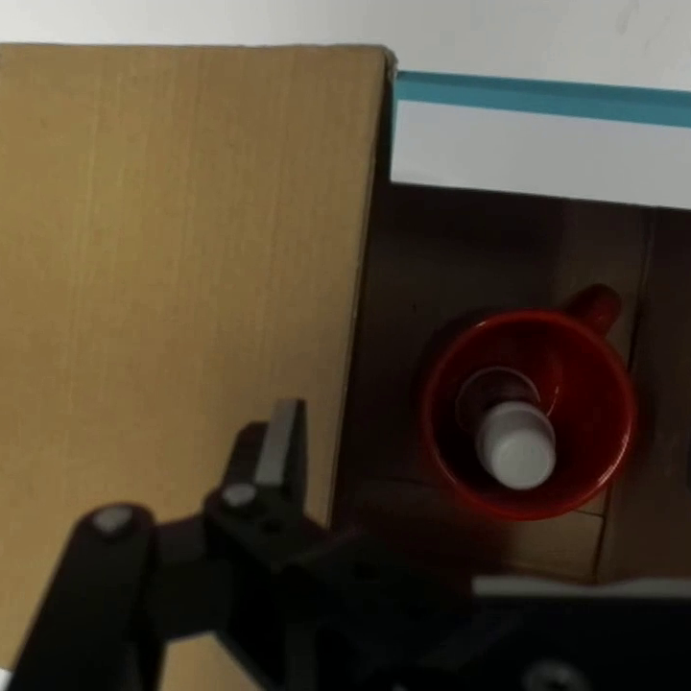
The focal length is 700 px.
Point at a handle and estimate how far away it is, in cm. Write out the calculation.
Position in the image: (595, 305)
Edges: (576, 292), (617, 319)
Size in pixels = sqrt((617 - 576)^2 + (319 - 292)^2) = 49 px
Actual size: about 2.6 cm
Distance = focal length * actual size / size in pixels = 700 * 2.6 / 49 = 37.1 cm
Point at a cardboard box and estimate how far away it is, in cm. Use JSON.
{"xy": [185, 267], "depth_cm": 23.9}
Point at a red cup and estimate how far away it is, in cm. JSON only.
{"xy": [548, 344], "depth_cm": 33.9}
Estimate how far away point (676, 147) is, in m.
0.20
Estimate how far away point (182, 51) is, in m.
0.23
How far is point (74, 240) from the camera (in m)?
0.25
